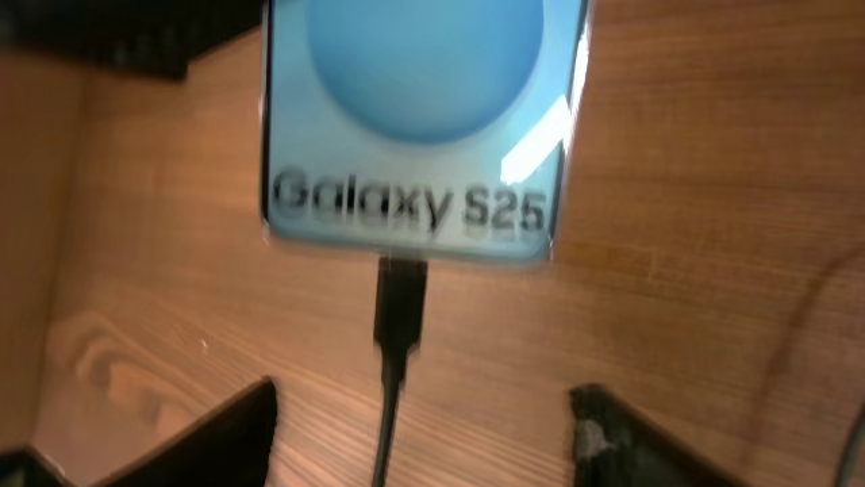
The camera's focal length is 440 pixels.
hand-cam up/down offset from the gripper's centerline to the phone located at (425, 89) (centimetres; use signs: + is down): -6.1
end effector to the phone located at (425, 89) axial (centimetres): 3.3
